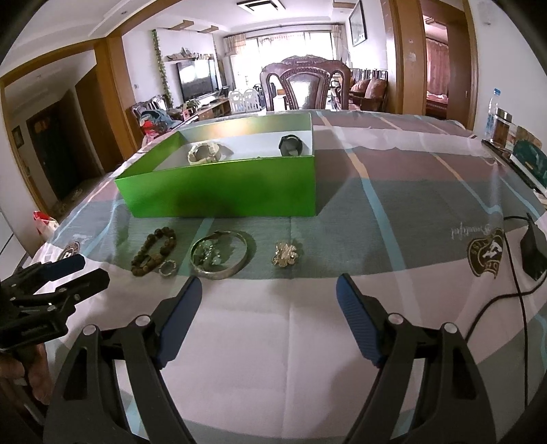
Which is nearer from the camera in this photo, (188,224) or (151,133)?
(188,224)

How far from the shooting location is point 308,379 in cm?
11.1

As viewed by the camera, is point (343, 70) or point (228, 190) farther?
point (343, 70)

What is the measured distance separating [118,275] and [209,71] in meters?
5.665

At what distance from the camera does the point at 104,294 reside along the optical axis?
177 mm

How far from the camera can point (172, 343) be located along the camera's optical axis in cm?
7.1

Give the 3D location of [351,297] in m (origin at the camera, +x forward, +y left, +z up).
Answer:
(0.093, -0.040, -0.037)

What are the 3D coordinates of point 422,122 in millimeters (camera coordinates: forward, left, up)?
(514, -514, 340)

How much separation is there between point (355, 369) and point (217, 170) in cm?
21.4

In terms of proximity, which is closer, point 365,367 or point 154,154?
point 365,367

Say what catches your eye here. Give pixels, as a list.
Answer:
- bangle [222, 254]

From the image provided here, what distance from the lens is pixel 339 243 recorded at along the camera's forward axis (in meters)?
0.200

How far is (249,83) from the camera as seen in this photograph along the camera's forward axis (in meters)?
4.927

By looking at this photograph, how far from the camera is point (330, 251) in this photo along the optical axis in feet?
0.634

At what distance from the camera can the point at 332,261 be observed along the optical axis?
0.185m

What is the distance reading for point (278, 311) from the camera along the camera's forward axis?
156 millimetres

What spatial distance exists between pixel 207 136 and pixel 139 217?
0.691 feet

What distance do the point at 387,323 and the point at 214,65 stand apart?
6.067 metres
